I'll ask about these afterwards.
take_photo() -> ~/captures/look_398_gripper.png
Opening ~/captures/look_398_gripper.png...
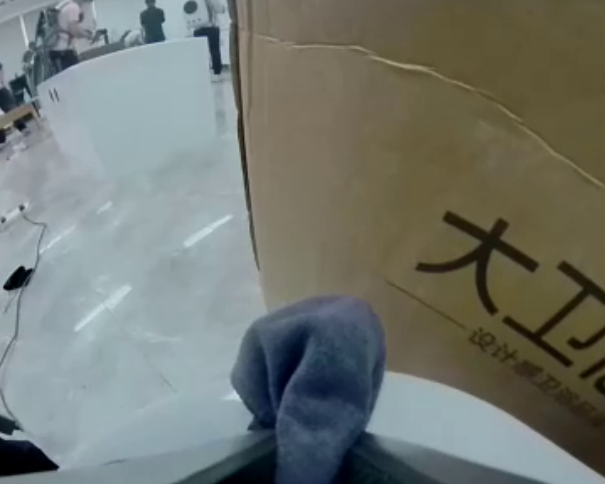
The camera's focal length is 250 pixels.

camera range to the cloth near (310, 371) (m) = 0.089
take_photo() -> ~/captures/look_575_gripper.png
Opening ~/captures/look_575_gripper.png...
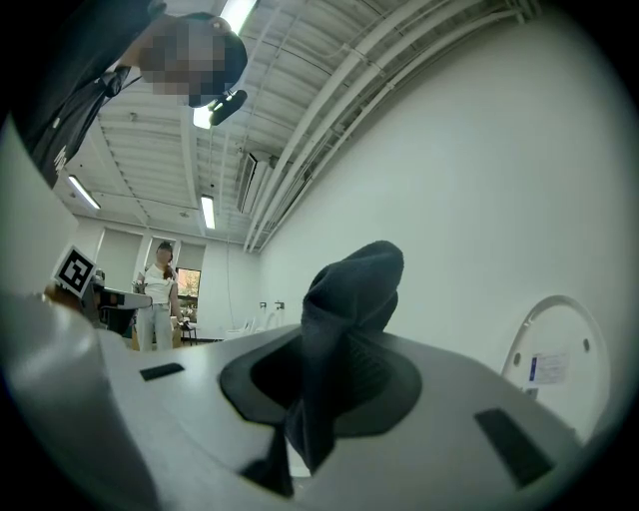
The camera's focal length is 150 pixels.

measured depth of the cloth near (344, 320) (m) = 0.093
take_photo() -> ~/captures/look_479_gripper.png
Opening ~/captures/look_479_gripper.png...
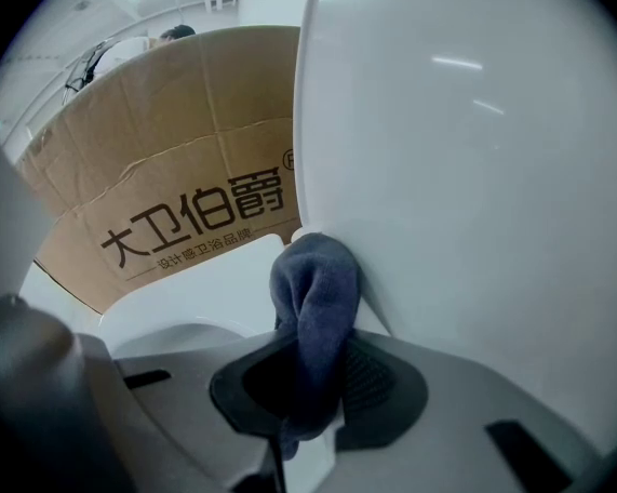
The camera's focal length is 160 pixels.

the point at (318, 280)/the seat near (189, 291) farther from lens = seat near (189, 291)
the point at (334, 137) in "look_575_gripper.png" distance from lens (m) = 1.263
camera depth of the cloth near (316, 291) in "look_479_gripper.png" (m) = 0.098
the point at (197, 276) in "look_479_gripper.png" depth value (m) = 0.171
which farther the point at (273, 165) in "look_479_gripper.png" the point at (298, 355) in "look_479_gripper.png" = point at (273, 165) in "look_479_gripper.png"
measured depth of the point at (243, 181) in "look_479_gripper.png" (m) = 0.230
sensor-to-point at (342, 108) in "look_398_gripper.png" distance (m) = 0.194
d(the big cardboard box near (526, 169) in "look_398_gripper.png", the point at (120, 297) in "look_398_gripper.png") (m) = 0.824
